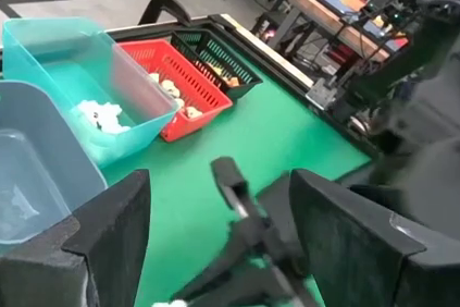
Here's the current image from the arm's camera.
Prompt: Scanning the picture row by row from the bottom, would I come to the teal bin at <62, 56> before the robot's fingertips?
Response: No.

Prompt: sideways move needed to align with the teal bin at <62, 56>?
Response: Best guess: 6.9 in left.

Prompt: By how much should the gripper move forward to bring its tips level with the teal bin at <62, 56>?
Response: 14.4 in forward.

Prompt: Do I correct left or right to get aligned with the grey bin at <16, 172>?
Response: Left, as far as I can tell.

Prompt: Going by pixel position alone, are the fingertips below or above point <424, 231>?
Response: In the photo, the fingertips are above point <424, 231>.

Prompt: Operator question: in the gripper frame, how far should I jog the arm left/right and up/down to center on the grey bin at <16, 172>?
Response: Move the gripper 6.6 in left and 3.7 in down.

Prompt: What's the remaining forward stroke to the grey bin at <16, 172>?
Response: Roughly 7.5 in ahead of the tips.

